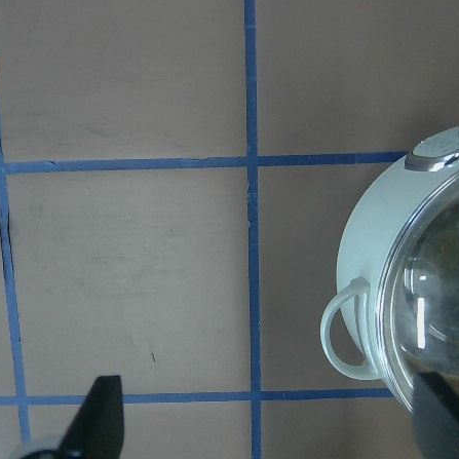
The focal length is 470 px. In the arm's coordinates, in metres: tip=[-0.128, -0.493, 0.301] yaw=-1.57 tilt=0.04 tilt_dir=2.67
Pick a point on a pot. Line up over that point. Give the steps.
Pot: pixel (362, 233)
Going straight down, the gripper lands at: (245, 229)
Offset right in the image ≈ 0.096 m
Offset up in the image ≈ 0.008 m
Image right, in the arm's axes = (cos(yaw), sin(yaw)) = (cos(-1.57), sin(-1.57)) = (0.001, -1.000)
Image up, in the arm's axes = (-sin(yaw), cos(yaw)) = (1.000, 0.001)
Move = offset right × image right + offset up × image up = 0.096 × (0.001, -1.000) + 0.008 × (1.000, 0.001) = (0.008, -0.096) m
New position = tip + move = (-0.128, -0.493) + (0.008, -0.096) = (-0.120, -0.589) m
Length of the move = √(0.008² + (-0.096)²) = 0.096 m
Lined up to begin with (within 0.02 m)? 0.096 ≥ 0.02, so no
